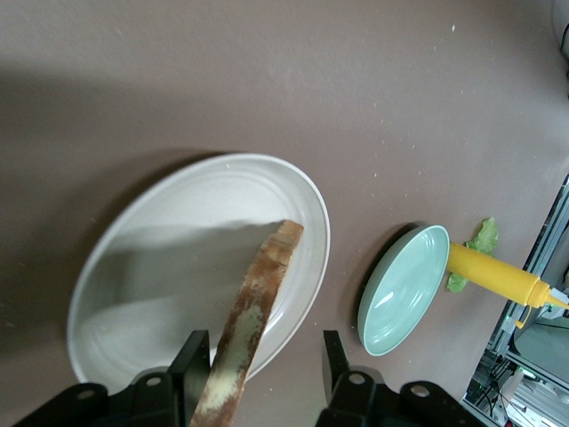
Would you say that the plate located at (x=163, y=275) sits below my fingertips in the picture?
no
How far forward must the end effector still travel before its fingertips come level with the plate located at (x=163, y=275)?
about 2.6 inches
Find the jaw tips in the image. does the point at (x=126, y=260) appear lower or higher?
higher
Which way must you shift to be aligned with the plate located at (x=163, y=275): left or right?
left
